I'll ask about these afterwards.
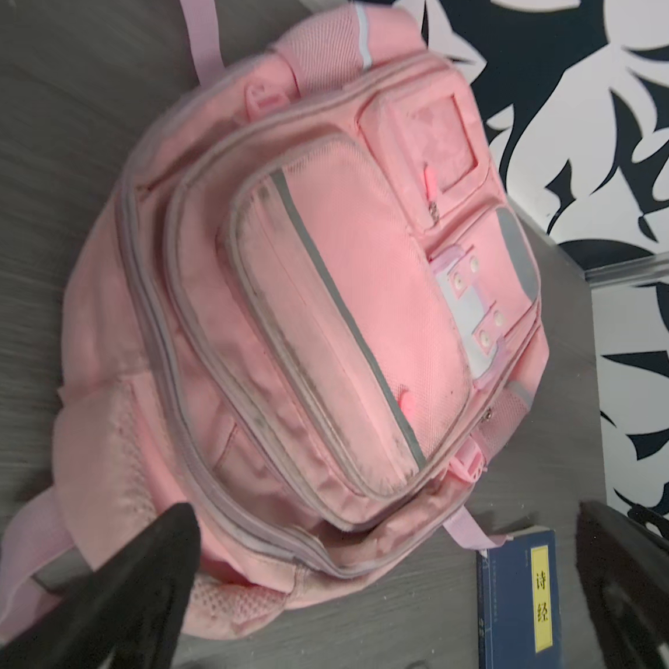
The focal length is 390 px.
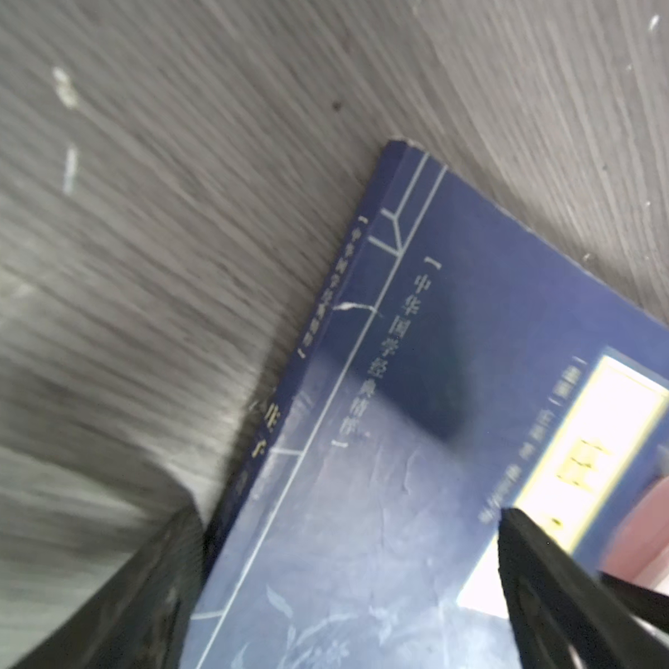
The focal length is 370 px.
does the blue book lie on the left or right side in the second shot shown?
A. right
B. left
A. right
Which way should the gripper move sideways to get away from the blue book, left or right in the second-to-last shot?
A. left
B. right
A. left
